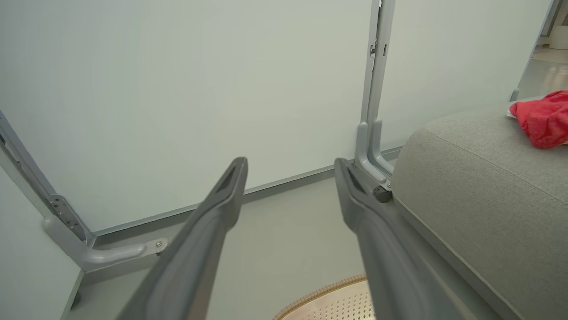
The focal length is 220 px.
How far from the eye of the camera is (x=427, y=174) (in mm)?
513

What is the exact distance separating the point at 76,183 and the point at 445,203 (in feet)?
3.008

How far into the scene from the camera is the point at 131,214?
2.130 feet

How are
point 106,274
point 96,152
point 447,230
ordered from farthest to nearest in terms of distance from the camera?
point 106,274 > point 96,152 > point 447,230

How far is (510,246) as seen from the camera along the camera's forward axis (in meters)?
0.360

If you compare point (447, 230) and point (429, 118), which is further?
point (429, 118)

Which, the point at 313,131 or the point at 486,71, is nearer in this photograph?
the point at 313,131

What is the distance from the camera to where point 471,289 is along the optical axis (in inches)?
19.75

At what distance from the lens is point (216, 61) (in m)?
0.548

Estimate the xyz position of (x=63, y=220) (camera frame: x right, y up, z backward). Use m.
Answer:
(-0.610, -0.184, -0.568)

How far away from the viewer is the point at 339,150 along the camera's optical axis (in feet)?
2.742

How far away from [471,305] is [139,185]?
90.2 cm

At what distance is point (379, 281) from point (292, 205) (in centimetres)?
74.7

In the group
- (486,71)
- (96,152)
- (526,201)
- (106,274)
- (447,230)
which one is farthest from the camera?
(486,71)

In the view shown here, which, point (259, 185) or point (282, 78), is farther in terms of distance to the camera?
point (259, 185)

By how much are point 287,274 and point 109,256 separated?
18.47 inches

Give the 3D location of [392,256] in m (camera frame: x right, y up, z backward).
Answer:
(0.030, -0.029, -0.060)

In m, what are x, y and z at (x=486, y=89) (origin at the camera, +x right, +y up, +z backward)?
(0.951, 0.304, -0.983)

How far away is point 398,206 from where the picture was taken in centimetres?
64.5

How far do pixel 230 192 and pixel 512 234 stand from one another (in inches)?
20.24

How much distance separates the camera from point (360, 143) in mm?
840

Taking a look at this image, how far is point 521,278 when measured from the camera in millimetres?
347

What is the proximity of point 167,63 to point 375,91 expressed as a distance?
65.5cm
